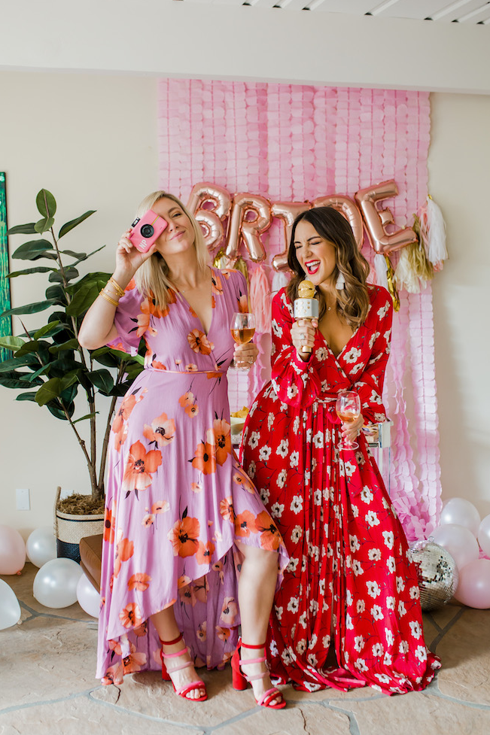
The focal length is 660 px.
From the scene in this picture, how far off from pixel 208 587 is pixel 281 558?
0.38 meters

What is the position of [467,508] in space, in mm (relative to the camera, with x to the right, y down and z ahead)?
(1237, 782, 3667)

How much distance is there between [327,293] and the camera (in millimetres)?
2565

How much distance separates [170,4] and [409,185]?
1.64 m

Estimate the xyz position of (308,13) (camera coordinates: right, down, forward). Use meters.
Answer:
(0.32, -1.80, 3.40)

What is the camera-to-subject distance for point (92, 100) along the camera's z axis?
3.75 metres

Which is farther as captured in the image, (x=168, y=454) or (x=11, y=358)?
(x=11, y=358)

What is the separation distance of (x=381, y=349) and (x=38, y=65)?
84.5 inches

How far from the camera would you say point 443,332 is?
4019 millimetres

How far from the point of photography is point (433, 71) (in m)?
3.57

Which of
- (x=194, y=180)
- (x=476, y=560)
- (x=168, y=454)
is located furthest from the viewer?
(x=194, y=180)

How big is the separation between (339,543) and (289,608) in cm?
30

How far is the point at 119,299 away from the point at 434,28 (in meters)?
2.49

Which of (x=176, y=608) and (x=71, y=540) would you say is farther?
(x=71, y=540)

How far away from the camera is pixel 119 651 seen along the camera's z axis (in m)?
2.38

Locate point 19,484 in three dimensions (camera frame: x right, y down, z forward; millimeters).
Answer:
(-1317, 685, 3845)

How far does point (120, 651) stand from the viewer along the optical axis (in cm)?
238

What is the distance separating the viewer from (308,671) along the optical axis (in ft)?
7.85

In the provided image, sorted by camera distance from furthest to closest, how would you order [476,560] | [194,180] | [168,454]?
[194,180] → [476,560] → [168,454]

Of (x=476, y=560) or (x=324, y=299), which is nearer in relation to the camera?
(x=324, y=299)

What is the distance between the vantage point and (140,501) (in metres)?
2.26

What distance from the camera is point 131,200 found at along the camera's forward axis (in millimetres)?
3802

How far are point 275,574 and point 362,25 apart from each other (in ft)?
9.18
